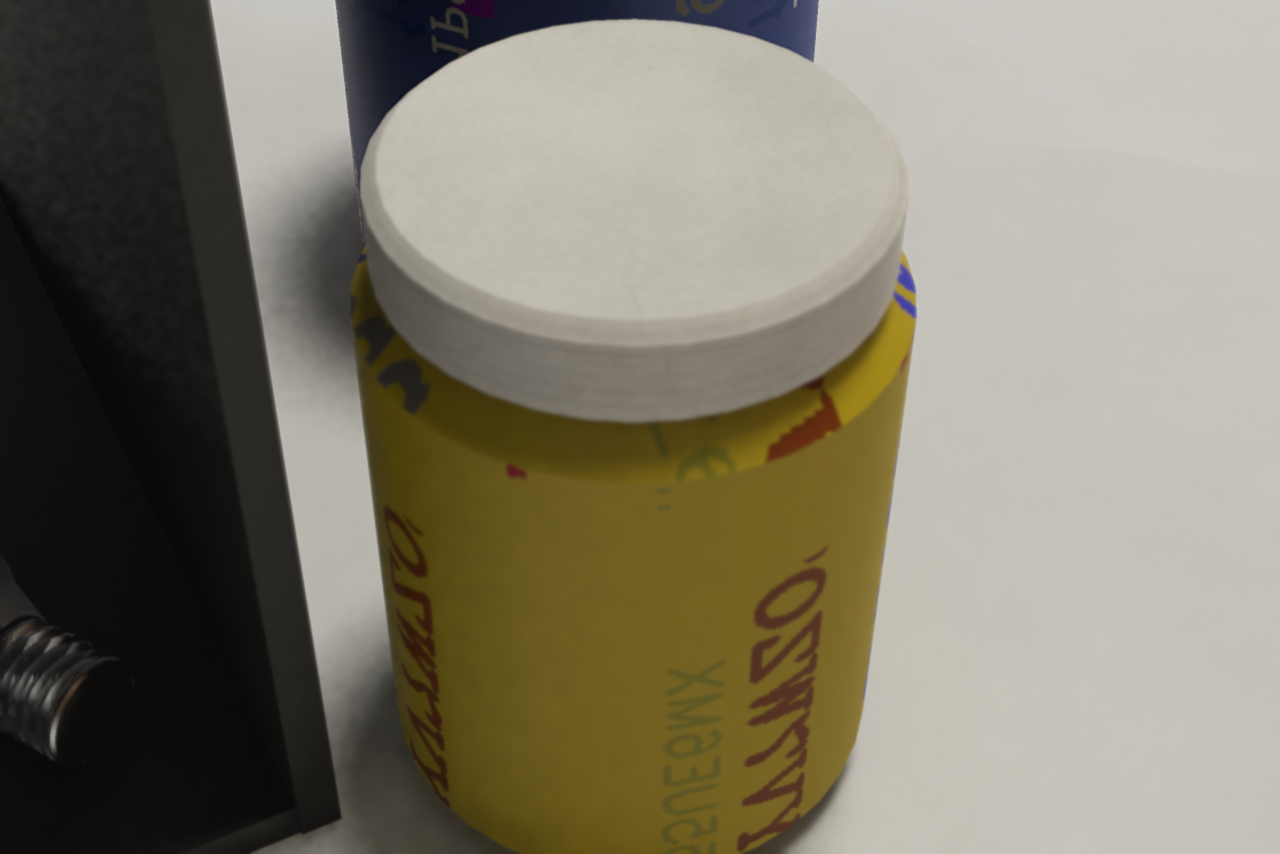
[request] Guess how far the jar @ (x=632, y=429) is from the lens.
[reply] approx. 22.1cm
[request] is pixel (x=224, y=394) behind pixel (x=145, y=801) depth-wise
[reply] nope
[request] When you look at this picture and think about how far things are from the camera, which would you say is nearer, pixel (x=514, y=475) or pixel (x=1137, y=107)?
[reply] pixel (x=514, y=475)
[request] Find the depth of pixel (x=45, y=530).
[reply] approx. 32.1cm
[request] Report the depth value at pixel (x=542, y=216).
[reply] approx. 22.4cm
[request] Between pixel (x=266, y=641) and the jar @ (x=632, y=429), how far is it?
[reply] approx. 6.6cm
[request] Pixel (x=266, y=641) — depth?
[reply] approx. 25.5cm
[request] how far pixel (x=542, y=216) from pixel (x=145, y=801)
[reply] approx. 11.5cm
